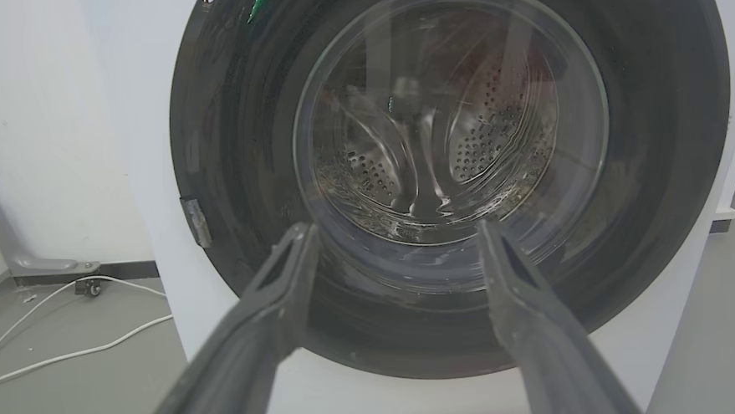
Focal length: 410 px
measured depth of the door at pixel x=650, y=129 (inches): 14
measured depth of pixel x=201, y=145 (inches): 14
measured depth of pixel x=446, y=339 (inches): 18
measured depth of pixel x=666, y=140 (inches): 14
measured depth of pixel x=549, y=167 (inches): 17
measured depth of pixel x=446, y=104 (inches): 16
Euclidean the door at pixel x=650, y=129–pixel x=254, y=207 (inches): 15
